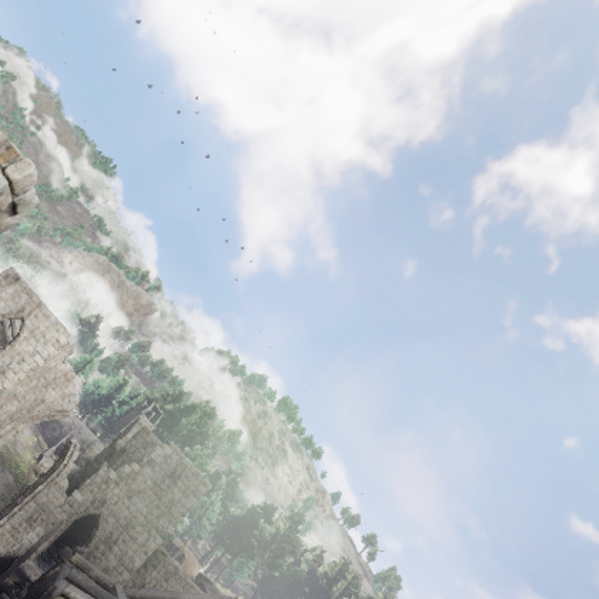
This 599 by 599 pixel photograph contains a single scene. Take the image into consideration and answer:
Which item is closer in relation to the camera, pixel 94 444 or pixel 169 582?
pixel 169 582

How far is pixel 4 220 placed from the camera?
306 inches

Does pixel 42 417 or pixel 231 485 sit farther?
pixel 231 485

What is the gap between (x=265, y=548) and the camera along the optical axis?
61498 mm

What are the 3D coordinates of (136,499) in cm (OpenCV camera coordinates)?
(-1029, 1240, 2838)

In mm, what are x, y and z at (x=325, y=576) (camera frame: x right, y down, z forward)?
(3914, 45341, 77297)

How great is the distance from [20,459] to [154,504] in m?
21.8

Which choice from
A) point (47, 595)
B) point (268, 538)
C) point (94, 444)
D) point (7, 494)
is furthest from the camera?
point (268, 538)

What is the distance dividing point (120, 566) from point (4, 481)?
14452mm

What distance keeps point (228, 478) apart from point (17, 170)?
76.4m

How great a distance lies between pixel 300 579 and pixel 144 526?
6067 cm

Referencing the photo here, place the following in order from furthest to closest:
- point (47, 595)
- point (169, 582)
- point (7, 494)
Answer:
1. point (7, 494)
2. point (169, 582)
3. point (47, 595)

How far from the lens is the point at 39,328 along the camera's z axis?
89.7ft

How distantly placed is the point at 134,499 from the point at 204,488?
4.47 m

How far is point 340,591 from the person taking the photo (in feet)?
246

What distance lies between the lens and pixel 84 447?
5732 cm

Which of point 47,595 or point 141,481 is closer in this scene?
point 47,595

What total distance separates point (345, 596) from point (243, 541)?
947 inches

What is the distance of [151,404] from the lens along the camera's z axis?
6904 centimetres

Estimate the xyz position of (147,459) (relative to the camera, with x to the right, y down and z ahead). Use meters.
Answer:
(-9.86, 10.22, 29.18)

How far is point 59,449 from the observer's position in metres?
57.9

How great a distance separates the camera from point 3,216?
766 cm

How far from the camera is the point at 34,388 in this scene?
2693 centimetres
